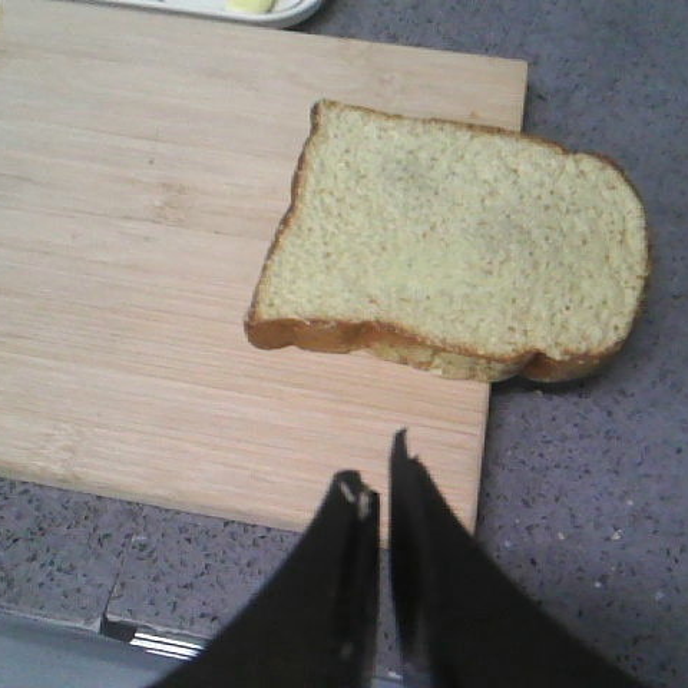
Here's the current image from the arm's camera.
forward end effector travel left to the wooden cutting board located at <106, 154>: 22.1 centimeters
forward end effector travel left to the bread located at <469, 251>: 16.2 centimeters
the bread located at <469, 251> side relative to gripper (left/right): Right
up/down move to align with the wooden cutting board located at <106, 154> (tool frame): Up by 3.3 centimeters
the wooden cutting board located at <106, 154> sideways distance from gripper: Left by 12.0 centimeters
